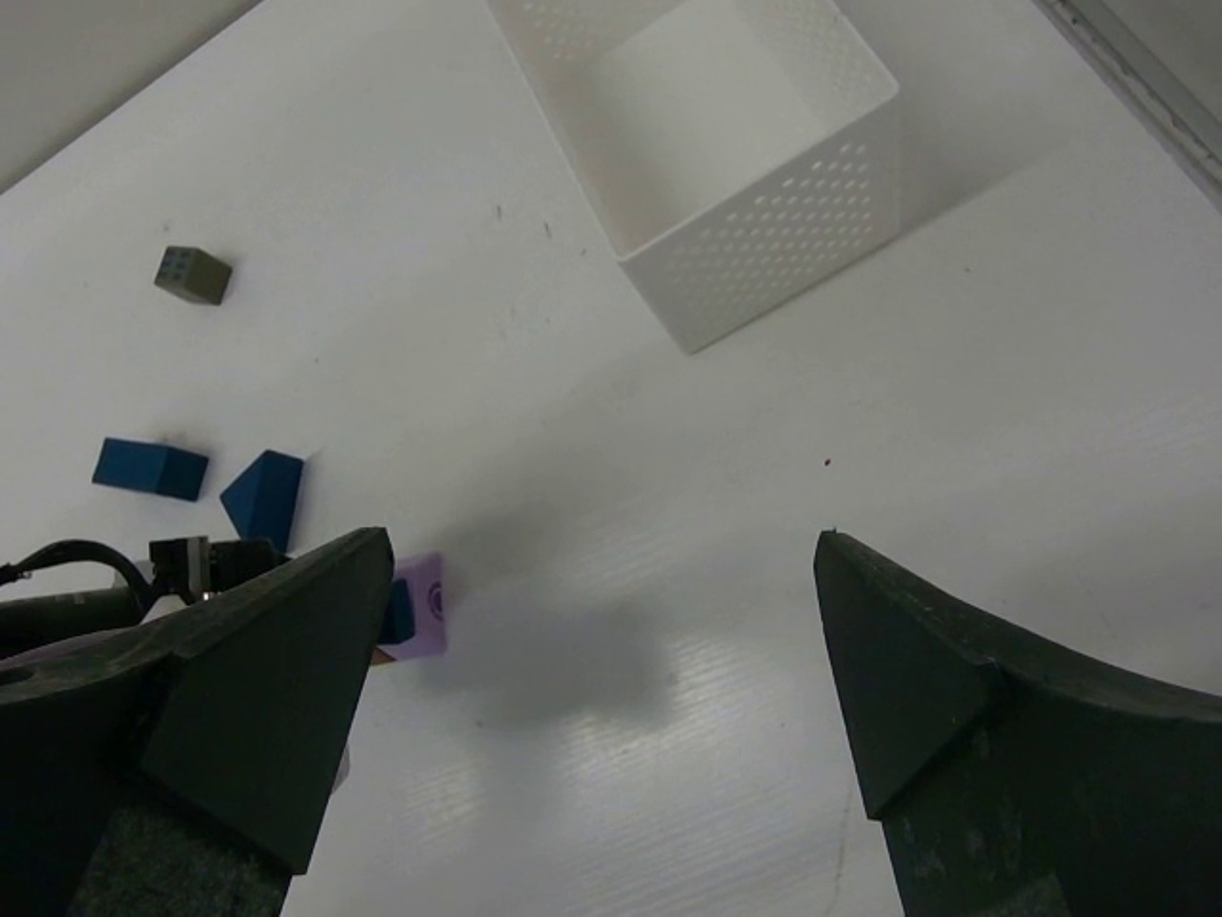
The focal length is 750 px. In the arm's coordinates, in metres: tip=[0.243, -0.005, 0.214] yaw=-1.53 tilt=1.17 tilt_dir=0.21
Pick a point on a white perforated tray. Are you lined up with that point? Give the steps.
White perforated tray: pixel (764, 211)
Going straight down, the gripper lands at: (779, 610)
Offset right in the picture: about 0.015 m
Offset up in the picture: about 0.147 m
Picture right, in the arm's axes = (cos(yaw), sin(yaw)) = (cos(-1.53), sin(-1.53)) = (0.041, -0.999)
Picture up, in the arm's axes = (-sin(yaw), cos(yaw)) = (0.999, 0.041)
Move = offset right * picture right + offset up * picture up = 0.015 * (0.041, -0.999) + 0.147 * (0.999, 0.041) = (0.147, -0.009) m
New position = tip + move = (0.243, -0.005) + (0.147, -0.009) = (0.390, -0.014) m
Distance to move = sqrt(0.147^2 + (-0.009)^2) = 0.147 m
Lined up (within 0.02 m)? 0.147 >= 0.02, so no
